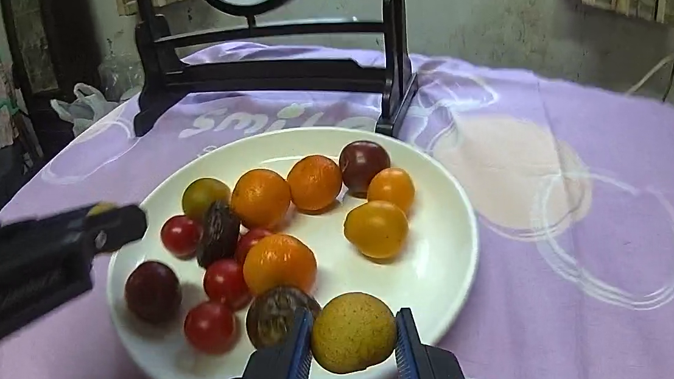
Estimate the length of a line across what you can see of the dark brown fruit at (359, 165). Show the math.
Actual span ~ 4.1 cm
Endpoints: (344, 184), (377, 144)
Span in pixels = sqrt((377 - 344)**2 + (184 - 144)**2) = 52 px
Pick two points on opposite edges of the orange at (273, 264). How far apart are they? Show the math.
Actual span ~ 4.3 cm
Endpoints: (243, 265), (316, 263)
Span in pixels = sqrt((316 - 243)**2 + (265 - 263)**2) = 73 px
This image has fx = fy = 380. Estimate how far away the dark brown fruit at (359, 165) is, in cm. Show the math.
Distance from the camera = focal length * actual span / span in pixels = 380 * 4.1 / 52 = 30.0 cm
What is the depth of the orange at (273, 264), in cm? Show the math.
Distance from the camera = focal length * actual span / span in pixels = 380 * 4.3 / 73 = 22.4 cm
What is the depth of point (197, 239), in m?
0.26
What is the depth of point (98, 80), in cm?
123.1
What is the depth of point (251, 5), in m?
0.36
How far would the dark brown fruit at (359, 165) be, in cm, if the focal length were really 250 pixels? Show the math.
Distance from the camera = focal length * actual span / span in pixels = 250 * 4.1 / 52 = 19.7 cm
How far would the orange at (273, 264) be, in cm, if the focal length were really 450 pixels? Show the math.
Distance from the camera = focal length * actual span / span in pixels = 450 * 4.3 / 73 = 26.5 cm
